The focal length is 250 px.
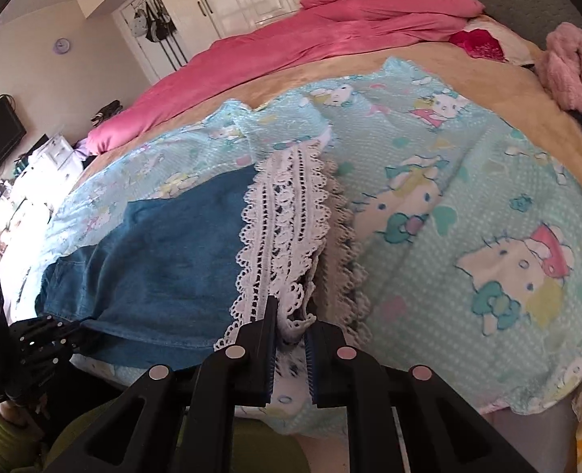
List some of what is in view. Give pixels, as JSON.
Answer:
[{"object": "pink quilt", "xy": [333, 26]}]

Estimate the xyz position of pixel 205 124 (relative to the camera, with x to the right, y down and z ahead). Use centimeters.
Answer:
(-19.2, -25.1, 49.2)

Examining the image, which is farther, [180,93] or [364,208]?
[180,93]

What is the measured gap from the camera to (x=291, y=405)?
14.2 centimetres

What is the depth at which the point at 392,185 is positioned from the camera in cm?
20.6

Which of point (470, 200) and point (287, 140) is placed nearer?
point (470, 200)

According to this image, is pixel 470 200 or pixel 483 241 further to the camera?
pixel 470 200

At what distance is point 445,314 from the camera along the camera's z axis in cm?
12.8

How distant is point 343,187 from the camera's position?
0.226 m

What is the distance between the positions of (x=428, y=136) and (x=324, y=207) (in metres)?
0.187

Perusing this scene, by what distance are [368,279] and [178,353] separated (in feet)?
0.511

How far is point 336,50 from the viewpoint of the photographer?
0.638 meters

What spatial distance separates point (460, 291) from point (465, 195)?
0.282 feet

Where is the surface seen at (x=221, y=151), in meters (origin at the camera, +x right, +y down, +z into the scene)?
(-0.113, -0.139, 0.379)

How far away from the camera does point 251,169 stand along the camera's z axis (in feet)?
0.865

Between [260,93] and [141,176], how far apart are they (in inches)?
13.45

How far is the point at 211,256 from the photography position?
20.6 centimetres

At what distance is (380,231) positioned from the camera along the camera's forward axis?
0.582ft
